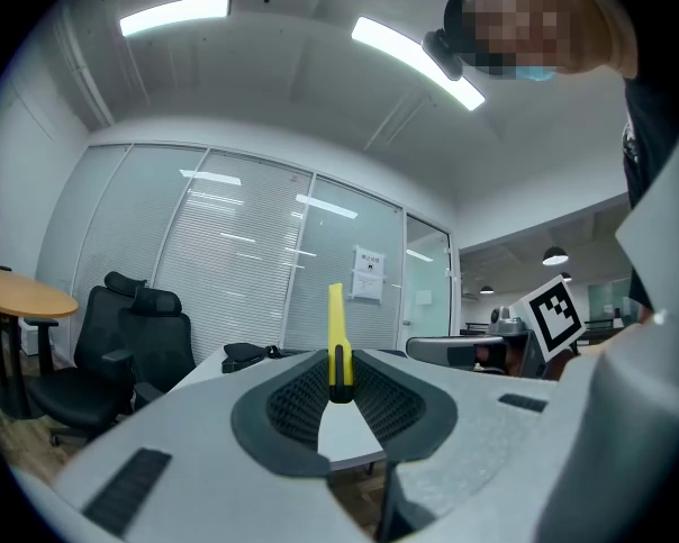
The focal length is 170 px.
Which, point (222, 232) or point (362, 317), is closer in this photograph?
point (222, 232)

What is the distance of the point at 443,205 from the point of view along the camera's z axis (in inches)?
86.06

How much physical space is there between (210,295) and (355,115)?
251.0 cm

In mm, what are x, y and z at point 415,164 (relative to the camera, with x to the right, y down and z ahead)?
(1107, -1550, 2100)

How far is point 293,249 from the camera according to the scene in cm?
131.2

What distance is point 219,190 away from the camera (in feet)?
3.75

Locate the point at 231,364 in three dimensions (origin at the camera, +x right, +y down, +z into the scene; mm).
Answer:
(-491, 427, 635)

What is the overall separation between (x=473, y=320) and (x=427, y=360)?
5363mm

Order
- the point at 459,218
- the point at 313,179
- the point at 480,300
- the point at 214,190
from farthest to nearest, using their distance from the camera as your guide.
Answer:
the point at 480,300 > the point at 459,218 > the point at 313,179 > the point at 214,190

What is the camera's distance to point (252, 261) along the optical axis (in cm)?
117.7

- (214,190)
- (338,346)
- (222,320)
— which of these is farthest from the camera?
(214,190)

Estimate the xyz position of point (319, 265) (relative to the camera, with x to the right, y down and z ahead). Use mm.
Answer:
(-161, -46, 1375)

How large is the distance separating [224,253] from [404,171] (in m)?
2.27

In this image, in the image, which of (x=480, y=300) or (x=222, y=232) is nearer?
(x=222, y=232)

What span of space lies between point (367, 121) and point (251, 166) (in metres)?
1.60

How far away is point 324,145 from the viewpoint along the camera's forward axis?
62.65 inches

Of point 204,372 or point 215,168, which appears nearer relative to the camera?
point 204,372

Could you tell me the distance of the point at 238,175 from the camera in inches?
48.05

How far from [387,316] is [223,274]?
142.3cm

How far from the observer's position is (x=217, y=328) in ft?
3.30

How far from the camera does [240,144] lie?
124.9 cm

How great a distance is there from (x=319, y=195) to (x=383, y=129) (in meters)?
1.28

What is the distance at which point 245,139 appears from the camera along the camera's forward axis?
50.28 inches
